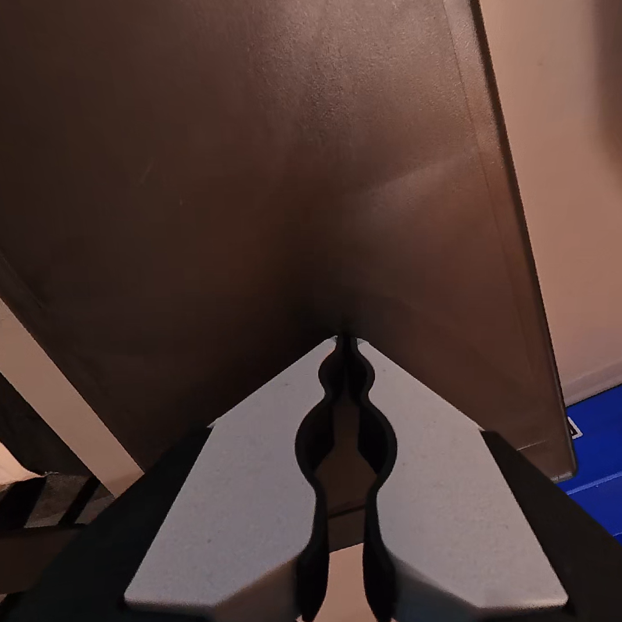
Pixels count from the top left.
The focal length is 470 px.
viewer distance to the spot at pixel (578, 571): 0.06 metres
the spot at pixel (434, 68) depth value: 0.13 metres
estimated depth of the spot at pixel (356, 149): 0.13 metres
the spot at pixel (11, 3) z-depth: 0.13 metres
